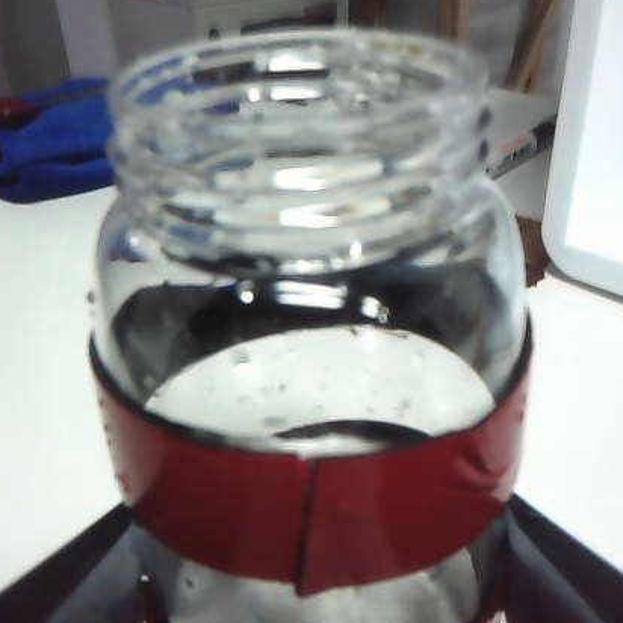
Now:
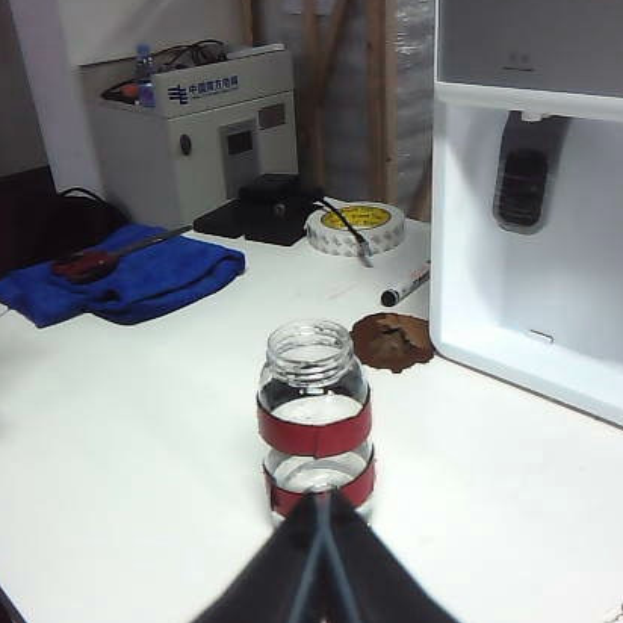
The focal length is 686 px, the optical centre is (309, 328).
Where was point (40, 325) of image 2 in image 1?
out of view
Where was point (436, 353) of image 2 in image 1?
[551, 270]
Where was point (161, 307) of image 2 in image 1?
[77, 179]
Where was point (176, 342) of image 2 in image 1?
[85, 231]
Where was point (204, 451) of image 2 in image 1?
[50, 436]
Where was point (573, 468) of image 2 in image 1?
out of view
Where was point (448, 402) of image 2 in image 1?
[583, 367]
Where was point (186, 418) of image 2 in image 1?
[45, 362]
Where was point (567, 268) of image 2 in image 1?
out of view
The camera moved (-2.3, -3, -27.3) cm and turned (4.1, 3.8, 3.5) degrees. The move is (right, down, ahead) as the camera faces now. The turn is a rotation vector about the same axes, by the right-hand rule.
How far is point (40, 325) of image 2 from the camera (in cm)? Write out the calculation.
In image 1: out of view, so can't triangulate
Depth ≈ 68.7 cm
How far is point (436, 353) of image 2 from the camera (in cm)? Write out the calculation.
In image 1: (551, 270)
Lens distortion: small
Without the rotation = (551, 270) rotated by (-4.1, -3.8, -3.5) degrees = (498, 307)
Shift in x = 498 - 436 = 62 px
Pixels from centre = 498 - 309 = 189 px
Depth = (focal length · move right - pixels from centre · move ahead) / shift = (686 · (-2.3) - 189 · (-27.3)) / 62 = (-1577.8 - (-5159.7)) / 62 = 3581.9 / 62 = 57.8 cm
